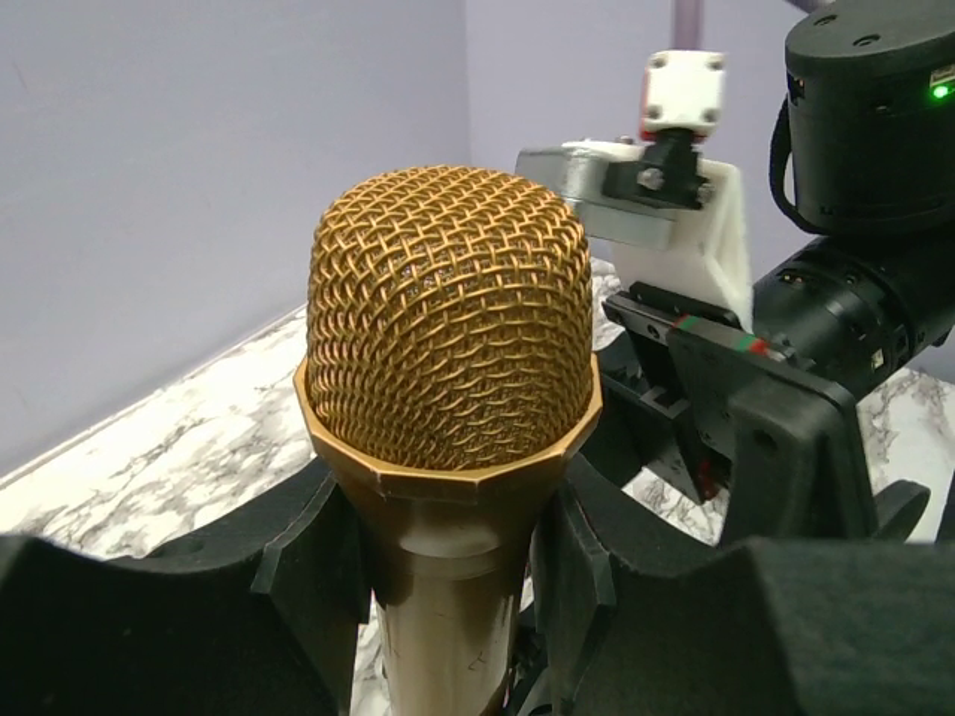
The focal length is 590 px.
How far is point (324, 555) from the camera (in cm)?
8.5
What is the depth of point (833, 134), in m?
0.175
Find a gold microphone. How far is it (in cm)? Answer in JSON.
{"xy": [449, 379], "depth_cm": 7.7}
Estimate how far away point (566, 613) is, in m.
0.074
